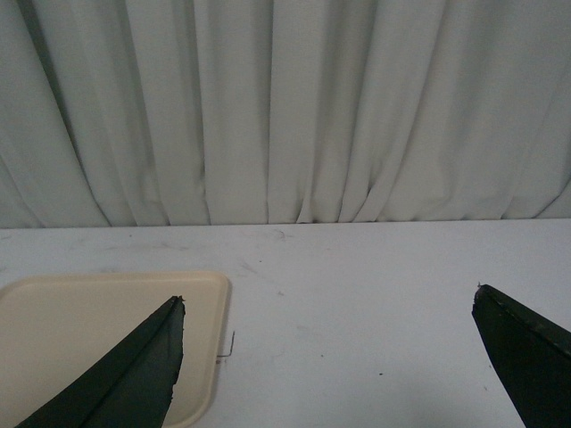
For this image, determine the depth of the spot at pixel [244, 119].
1. 58.9 inches
2. 19.9 inches
3. 41.0 inches
4. 28.5 inches
2
How much distance lies between the spot at pixel [302, 159] and the spot at pixel [517, 64], point to point?
1. 50.1 inches
2. 25.0 inches
3. 12.5 inches
3
How far into the scene is the spot at pixel [80, 147], counting from the camera?
1. 39.6 inches
2. 21.0 inches
2
Work out whether the spot at pixel [211, 238] or the spot at pixel [379, 121] is the more distant one.
1. the spot at pixel [379, 121]
2. the spot at pixel [211, 238]
2
distance from the spot at pixel [211, 238] to the spot at pixel [80, 147]?
1. 9.5 inches
2. 4.8 inches
1
Where along the depth axis is the spot at pixel [517, 64], counting from the camera?
1. 11.6 inches
2. 7.2 inches
3. 4.5 inches
4. 18.6 inches
4
So how far away from us is the spot at pixel [302, 159] in this picture?
1. 9.7 inches
2. 21.1 inches
2
What distance separates the spot at pixel [501, 17] from the camera?
1. 17.6 inches
2. 10.8 inches
1
